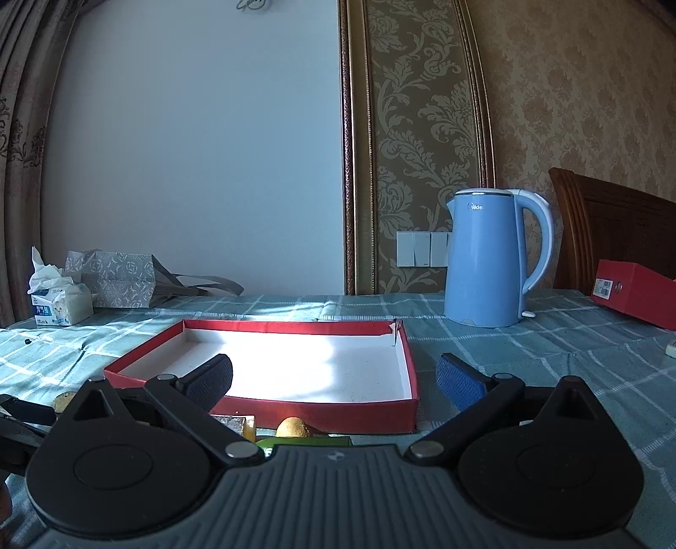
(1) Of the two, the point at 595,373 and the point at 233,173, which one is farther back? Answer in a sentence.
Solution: The point at 233,173 sits farther back.
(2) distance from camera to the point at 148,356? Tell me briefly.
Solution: Maybe 342 millimeters.
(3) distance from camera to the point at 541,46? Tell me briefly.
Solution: Depth: 713 millimeters.
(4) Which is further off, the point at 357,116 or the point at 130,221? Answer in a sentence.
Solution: The point at 130,221 is more distant.
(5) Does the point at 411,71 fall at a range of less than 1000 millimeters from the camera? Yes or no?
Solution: yes
